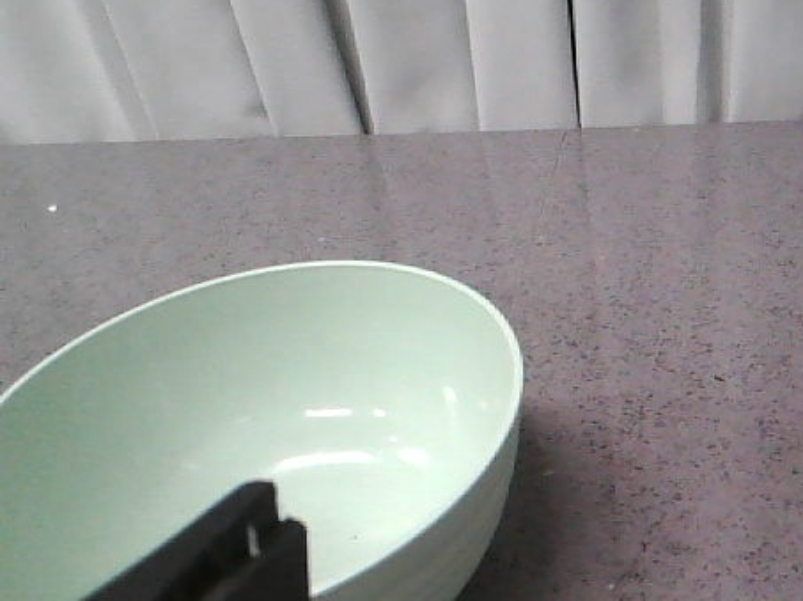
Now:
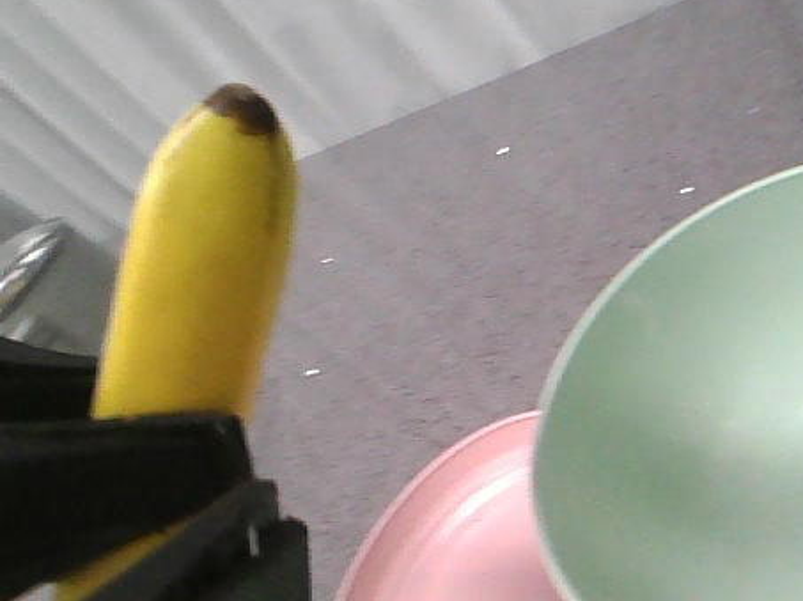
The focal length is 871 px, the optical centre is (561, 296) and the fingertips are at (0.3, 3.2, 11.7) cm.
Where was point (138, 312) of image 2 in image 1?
out of view
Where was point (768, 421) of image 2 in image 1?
[228, 469]
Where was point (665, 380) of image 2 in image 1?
[143, 414]
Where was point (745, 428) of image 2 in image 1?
[205, 471]
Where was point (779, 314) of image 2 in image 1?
[274, 379]
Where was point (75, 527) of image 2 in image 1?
out of view
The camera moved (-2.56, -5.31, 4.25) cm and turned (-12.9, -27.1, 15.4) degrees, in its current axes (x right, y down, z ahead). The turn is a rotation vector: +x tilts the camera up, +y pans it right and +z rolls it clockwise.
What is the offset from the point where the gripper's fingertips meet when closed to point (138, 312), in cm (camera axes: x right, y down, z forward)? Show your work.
Same point in image 1: out of view, so can't triangulate
Depth by eye ≈ 18.1 cm
Right of the camera = (x - centre x) × depth / focal length = (138 - 561) × 18.1 / 871 = -8.8 cm
Down from the camera = (y - centre y) × depth / focal length = (312 - 296) × 18.1 / 871 = 0.3 cm
Offset = (right, down, depth) - fingertips = (-8.8, 0.3, 18.1) - (0.3, 3.2, 11.7) = (-9.1, -2.9, 6.4) cm
If I closed now, would that point be between the fingertips? no
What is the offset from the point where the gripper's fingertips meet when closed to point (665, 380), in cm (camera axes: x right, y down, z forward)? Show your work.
Same point in image 1: (143, 414)
Lens distortion: small
With the camera's turn undone = (143, 414) rotated by (12.9, 27.1, -15.4) degrees = (598, 257)
Shift in y = 257 - 380 = -123 px
Pixels from centre = 257 - 296 = -39 px
Depth = (focal length × move down - pixels from centre × move ahead) / shift = (871 × (-5.31) - (-39) × 4.25) / (-123) = (-4625.01 - (-165.75)) / (-123) = -4459.26 / (-123) = 36.3 cm
Right of the camera = (x - centre x) × depth / focal length = (665 - 561) × 36.3 / 871 = 4.3 cm
Down from the camera = (y - centre y) × depth / focal length = (380 - 296) × 36.3 / 871 = 3.5 cm
Offset = (right, down, depth) - fingertips = (4.3, 3.5, 36.3) - (0.3, 3.2, 11.7) = (4.0, 0.3, 24.6) cm
If I closed now, would that point be between the fingertips? no
